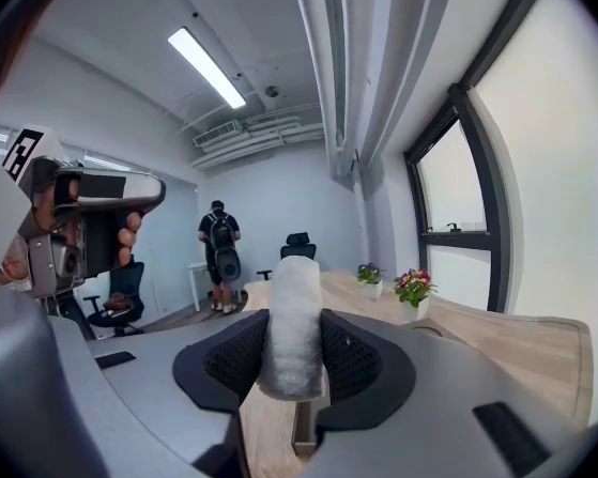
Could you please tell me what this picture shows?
It is a wide-angle view of a black-fingered gripper holding a soft-looking white roll over a wooden desk, with potted flowers, a window, office chairs and a person wearing a backpack in the background, and a hand holding another device at the left.
i need the depth for pixel (387, 216)
In m, please. Leave out the unit.
1.59
Depth of pixel (427, 250) from the viewer in m? Leave out the unit.
1.33
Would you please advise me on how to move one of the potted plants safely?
Please grip it gently by its white pot and keep it upright, so that the flowers and leaves aren't crushed.
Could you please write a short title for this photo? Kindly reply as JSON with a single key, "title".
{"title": "Gripper Holding a White Roll in an Office"}
Using depth, how far is pixel (427, 250) from the white fuzzy cylinder seen at (293, 298) in m? Leave out the unit.
1.74
Which one is deeper in the image, pixel (347, 201) or the white fuzzy cylinder seen at (293, 298)?
pixel (347, 201)
